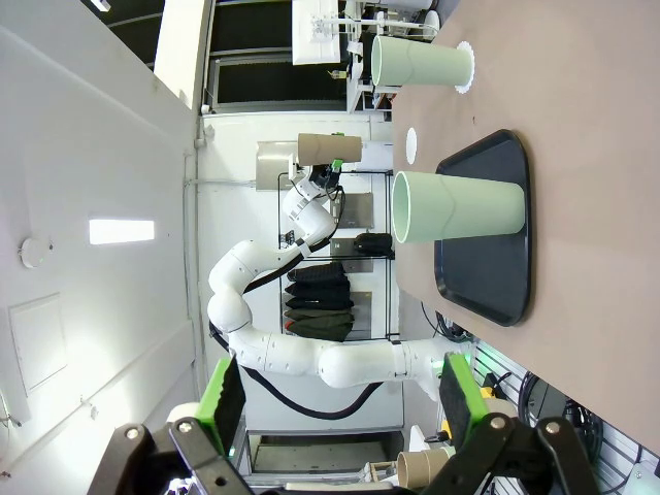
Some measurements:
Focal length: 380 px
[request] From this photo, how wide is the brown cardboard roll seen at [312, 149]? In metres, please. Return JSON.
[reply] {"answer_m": 0.074}
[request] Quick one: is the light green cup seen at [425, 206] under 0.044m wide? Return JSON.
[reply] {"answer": false}
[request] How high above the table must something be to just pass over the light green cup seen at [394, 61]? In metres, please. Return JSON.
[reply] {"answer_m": 0.158}
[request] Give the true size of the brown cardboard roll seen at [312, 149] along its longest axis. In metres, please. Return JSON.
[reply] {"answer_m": 0.163}
